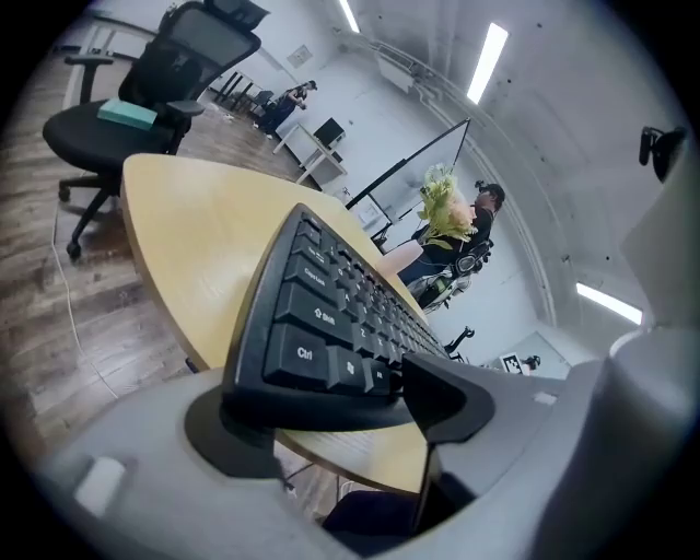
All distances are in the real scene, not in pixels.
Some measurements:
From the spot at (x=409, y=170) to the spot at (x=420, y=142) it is 246.3 centimetres.
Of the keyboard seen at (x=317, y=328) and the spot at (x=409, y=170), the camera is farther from the spot at (x=409, y=170).
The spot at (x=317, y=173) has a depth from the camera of 329.6 centimetres.
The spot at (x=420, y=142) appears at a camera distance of 250.1 centimetres.
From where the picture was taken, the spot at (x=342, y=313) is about 9.9 centimetres away.
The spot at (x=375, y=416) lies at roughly 8.1 centimetres from the camera.
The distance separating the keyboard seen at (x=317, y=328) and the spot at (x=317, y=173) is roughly 403.3 centimetres.
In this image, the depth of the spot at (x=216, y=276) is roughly 10.8 centimetres.
